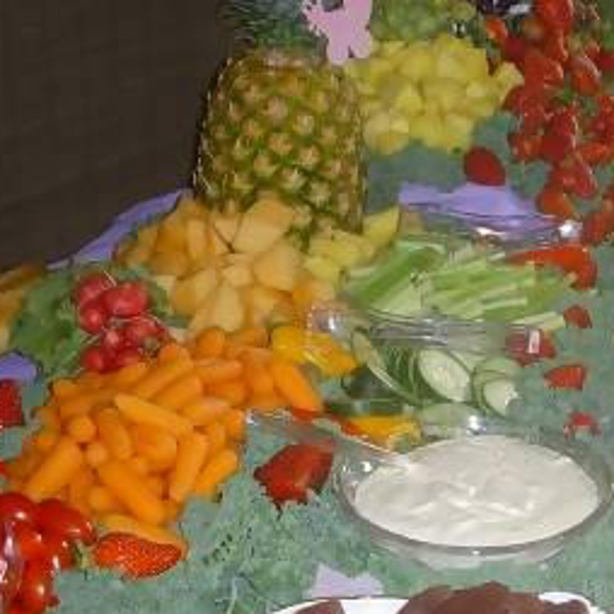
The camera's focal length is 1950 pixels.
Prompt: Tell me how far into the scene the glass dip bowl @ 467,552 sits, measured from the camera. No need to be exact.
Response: 49 in.

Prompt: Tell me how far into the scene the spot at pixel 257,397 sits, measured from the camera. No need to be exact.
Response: 57 in.

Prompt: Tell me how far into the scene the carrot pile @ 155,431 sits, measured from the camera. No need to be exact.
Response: 54 in.

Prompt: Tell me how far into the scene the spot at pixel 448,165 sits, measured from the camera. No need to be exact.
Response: 79 in.

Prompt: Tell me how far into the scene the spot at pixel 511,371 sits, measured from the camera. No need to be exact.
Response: 60 in.

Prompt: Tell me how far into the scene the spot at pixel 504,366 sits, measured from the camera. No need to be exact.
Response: 61 in.

